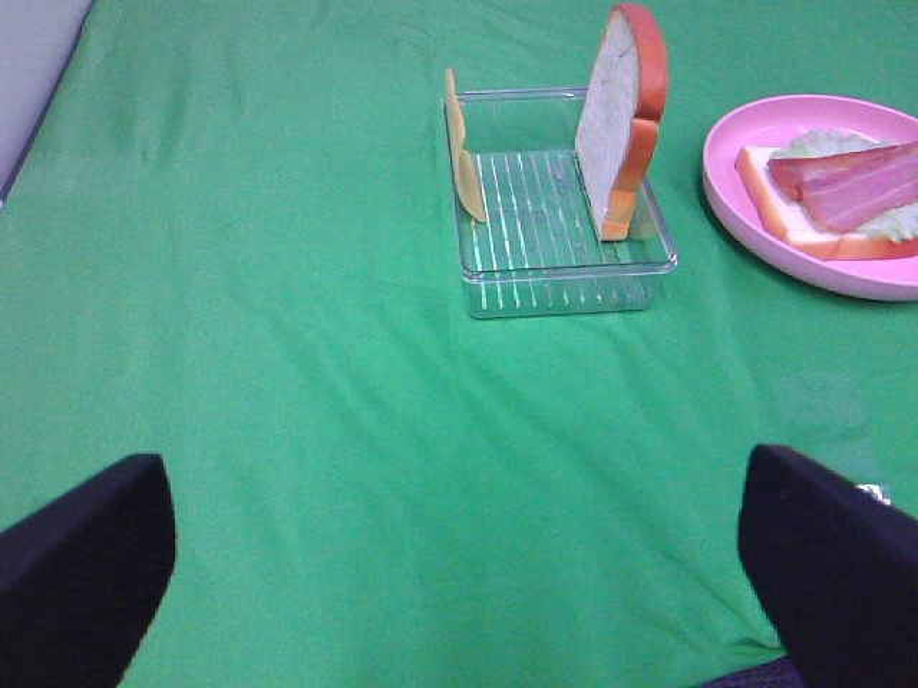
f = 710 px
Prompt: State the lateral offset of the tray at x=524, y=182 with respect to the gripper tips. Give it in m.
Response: My estimate is 0.059 m to the right.

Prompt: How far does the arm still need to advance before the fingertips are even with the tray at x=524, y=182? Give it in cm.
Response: Close to 44.4 cm.

